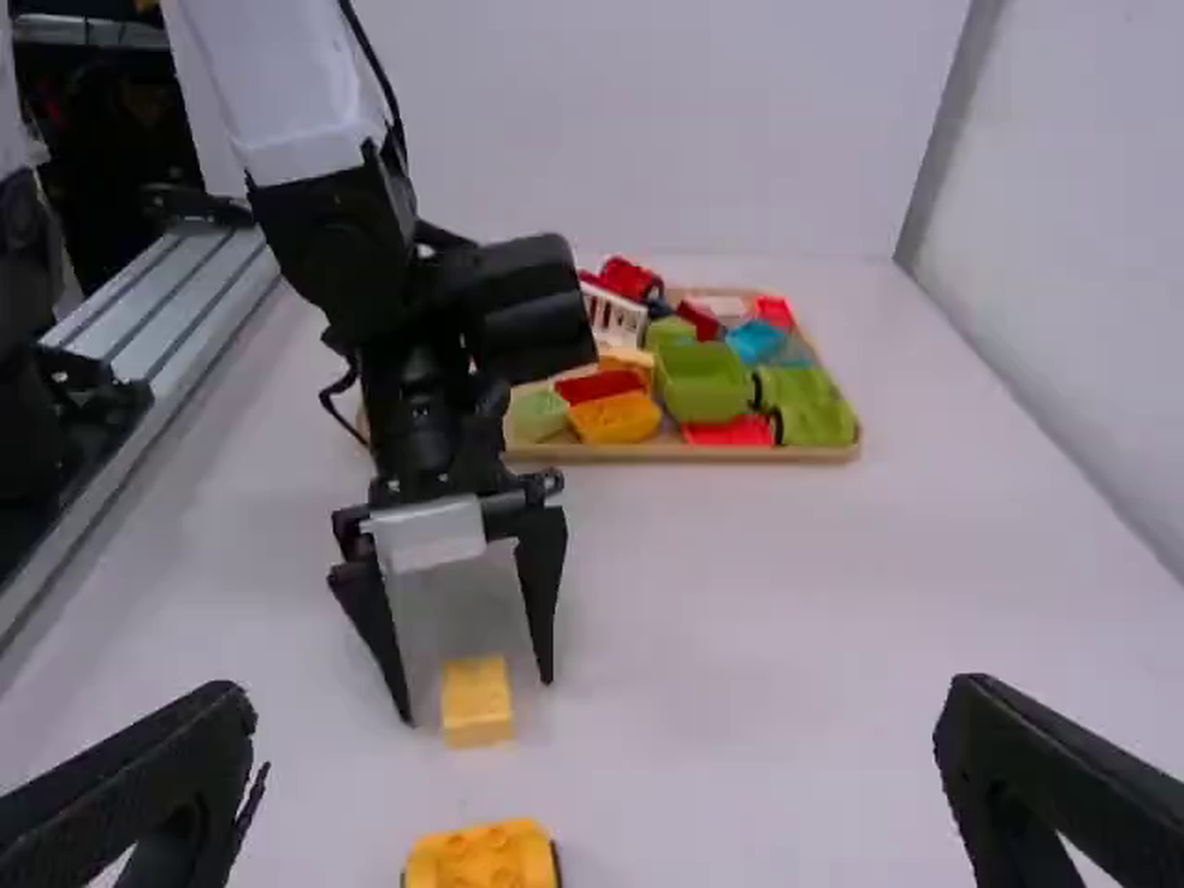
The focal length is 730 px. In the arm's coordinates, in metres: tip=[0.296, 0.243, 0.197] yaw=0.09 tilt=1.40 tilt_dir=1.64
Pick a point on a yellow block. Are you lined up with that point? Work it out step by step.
Yellow block: pixel (474, 698)
Where the gripper would land if lowered vertically: below the image
Gap right in the image ≈ -0.043 m
Gap up in the image ≈ 0.154 m
Image right, in the arm's axes = (cos(yaw), sin(yaw)) = (cos(0.09), sin(0.09)) = (0.996, 0.090)
Image up, in the arm's axes = (-sin(yaw), cos(yaw)) = (-0.090, 0.996)
Move = gap right × image right + gap up × image up = -0.043 × (0.996, 0.090) + 0.154 × (-0.090, 0.996) = (-0.057, 0.150) m
Goal = tip + move = (0.296, 0.243) + (-0.057, 0.150) = (0.239, 0.393) m
Distance to move = √((-0.057)² + 0.150²) = 0.160 m
Lined up (within 0.02 m)? 0.160 ≥ 0.02, so no
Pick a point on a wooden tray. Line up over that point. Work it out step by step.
Wooden tray: pixel (565, 448)
Where the gripper would land if lowered vertically: below the image
Gap right in the image ≈ -0.007 m
Gap up in the image ≈ 0.360 m
Image right, in the arm's axes = (cos(yaw), sin(yaw)) = (cos(0.09), sin(0.09)) = (0.996, 0.090)
Image up, in the arm's axes = (-sin(yaw), cos(yaw)) = (-0.090, 0.996)
Move = gap right × image right + gap up × image up = -0.007 × (0.996, 0.090) + 0.360 × (-0.090, 0.996) = (-0.039, 0.358) m
Goal = tip + move = (0.296, 0.243) + (-0.039, 0.358) = (0.257, 0.601) m
Distance to move = √((-0.039)² + 0.358²) = 0.360 m
Lined up before moving (within 0.02 m)? 0.360 ≥ 0.02, so no
